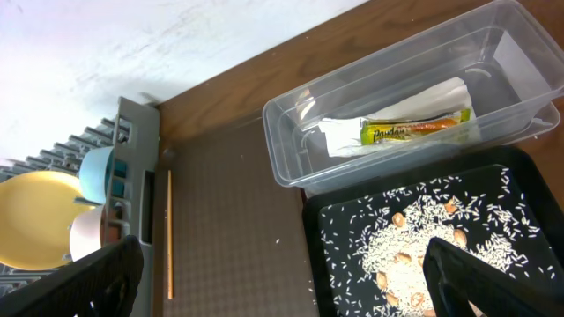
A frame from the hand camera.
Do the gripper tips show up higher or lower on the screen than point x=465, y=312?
higher

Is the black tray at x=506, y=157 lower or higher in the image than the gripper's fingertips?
higher

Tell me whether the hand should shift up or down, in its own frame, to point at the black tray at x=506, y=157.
down

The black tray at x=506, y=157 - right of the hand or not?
yes

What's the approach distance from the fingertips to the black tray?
0.237 m

